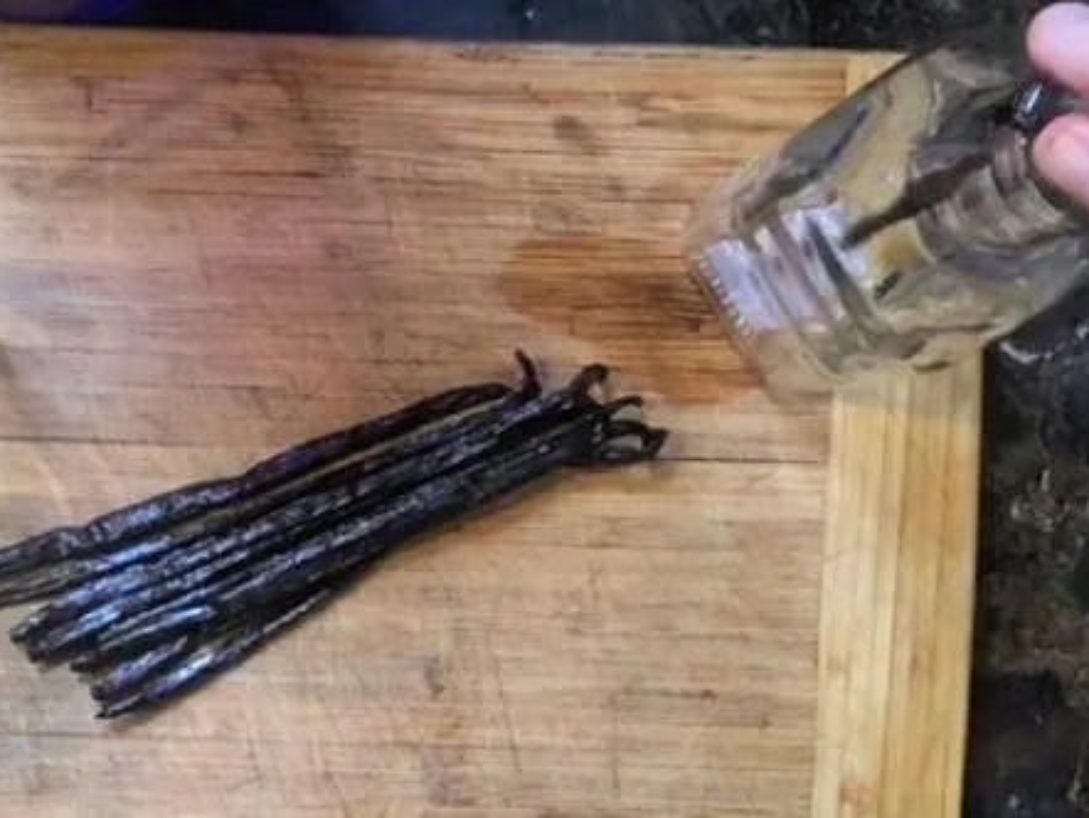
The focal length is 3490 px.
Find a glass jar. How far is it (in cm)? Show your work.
Position in the image: (870, 262)
Edges: (718, 311), (1028, 163)
Span in pixels = sqrt((1028 - 718)^2 + (311 - 163)^2) = 344 px
Actual span: about 7.3 cm
Depth = focal length * actual span / span in pixels = 3490 * 7.3 / 344 = 74.1 cm
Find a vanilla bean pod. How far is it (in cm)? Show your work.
Position in the image: (284, 535)
Edges: (18, 639), (634, 397)
Span in pixels = sqrt((634 - 18)^2 + (639 - 397)^2) = 662 px
Actual span: about 14.7 cm
Depth = focal length * actual span / span in pixels = 3490 * 14.7 / 662 = 77.5 cm
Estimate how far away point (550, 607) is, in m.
0.782
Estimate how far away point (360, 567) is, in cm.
77.8
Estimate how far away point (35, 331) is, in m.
0.782
